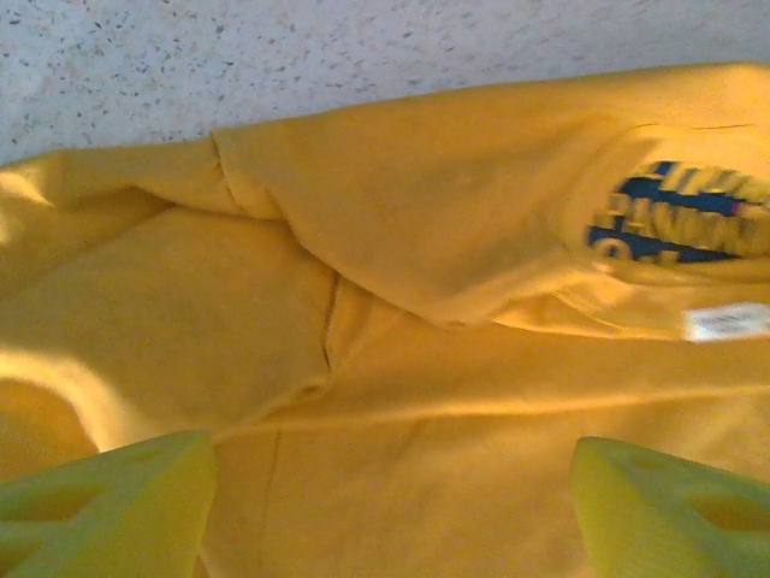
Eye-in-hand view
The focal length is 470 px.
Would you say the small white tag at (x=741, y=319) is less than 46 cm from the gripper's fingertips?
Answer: Yes
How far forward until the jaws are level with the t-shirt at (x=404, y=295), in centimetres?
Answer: 10.8
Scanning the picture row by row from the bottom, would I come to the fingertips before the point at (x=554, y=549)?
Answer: No
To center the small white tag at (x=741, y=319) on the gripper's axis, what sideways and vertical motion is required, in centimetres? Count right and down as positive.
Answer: (19.5, 6.0)
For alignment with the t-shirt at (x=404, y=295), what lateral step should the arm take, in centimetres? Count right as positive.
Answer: 0.5
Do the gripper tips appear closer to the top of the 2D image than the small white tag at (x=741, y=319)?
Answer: No
